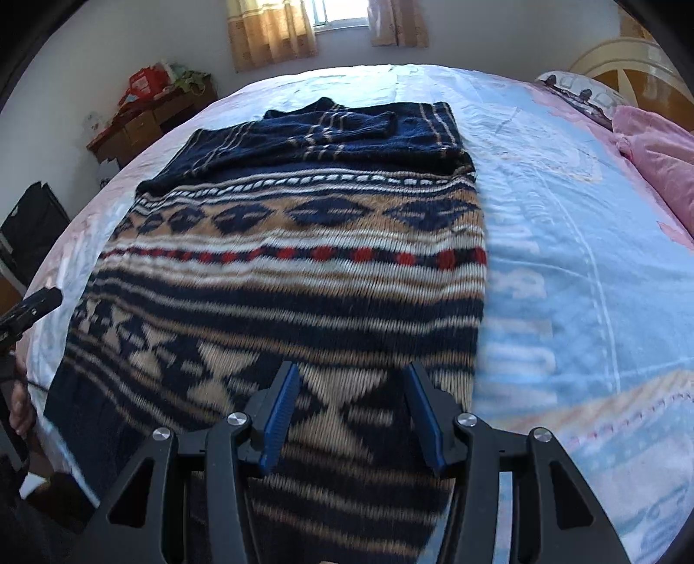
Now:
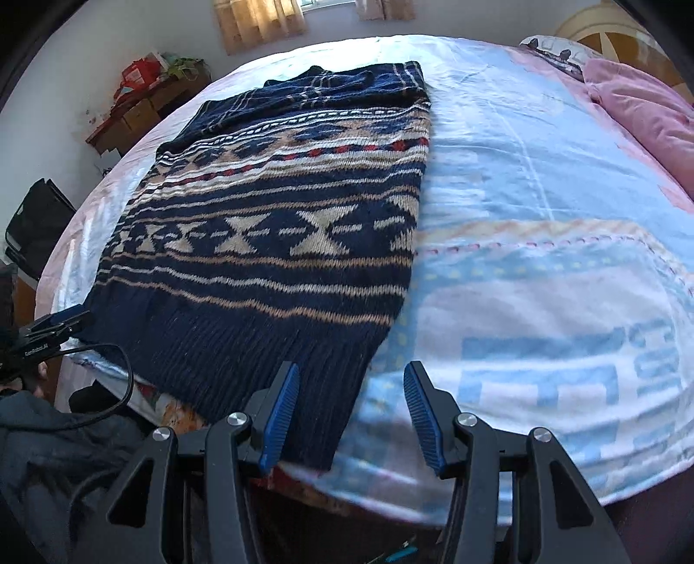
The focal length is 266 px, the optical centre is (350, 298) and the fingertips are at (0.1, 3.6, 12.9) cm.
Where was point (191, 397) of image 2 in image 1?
out of view
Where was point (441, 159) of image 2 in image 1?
[501, 285]
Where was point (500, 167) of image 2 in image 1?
[571, 304]
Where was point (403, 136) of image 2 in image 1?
[452, 243]
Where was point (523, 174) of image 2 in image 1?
[595, 315]
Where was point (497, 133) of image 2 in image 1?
[563, 238]
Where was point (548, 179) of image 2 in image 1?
[618, 320]
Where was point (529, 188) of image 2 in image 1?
[601, 341]
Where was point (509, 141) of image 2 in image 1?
[579, 254]
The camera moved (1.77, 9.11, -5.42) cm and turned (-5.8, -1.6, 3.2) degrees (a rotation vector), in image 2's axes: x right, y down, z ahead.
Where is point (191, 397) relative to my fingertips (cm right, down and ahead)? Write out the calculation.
In image 1: out of view, so can't triangulate
Estimated depth ~ 13.5 cm
Right of the camera ~ -9.9 cm
Down from the camera ~ 6.2 cm
From the fingertips = (right, down, depth) - fingertips = (-9.9, 6.2, 13.5) - (0.1, 3.6, 12.9) = (-10.0, 2.6, 0.6) cm
Between the fingers? no
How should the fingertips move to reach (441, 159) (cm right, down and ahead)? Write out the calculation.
In image 1: (501, 285)
Lens distortion: too large to triangulate
Estimated depth ~ 19.3 cm
Right of the camera ~ 7.7 cm
Down from the camera ~ -11.7 cm
From the fingertips = (right, down, depth) - fingertips = (7.7, -11.7, 19.3) - (0.1, 3.6, 12.9) = (7.6, -15.3, 6.4) cm
Between the fingers? no
